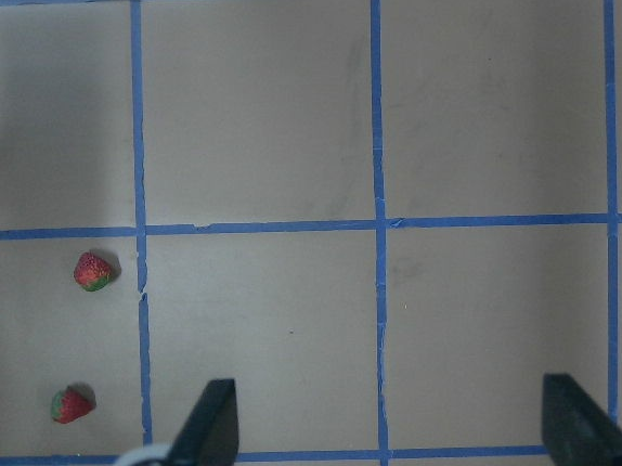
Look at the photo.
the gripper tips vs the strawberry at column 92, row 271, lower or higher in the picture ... Lower
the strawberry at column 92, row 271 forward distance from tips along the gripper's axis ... 32 cm
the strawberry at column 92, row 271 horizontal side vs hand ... Left
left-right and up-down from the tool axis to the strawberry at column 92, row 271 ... 26 cm left, 4 cm down
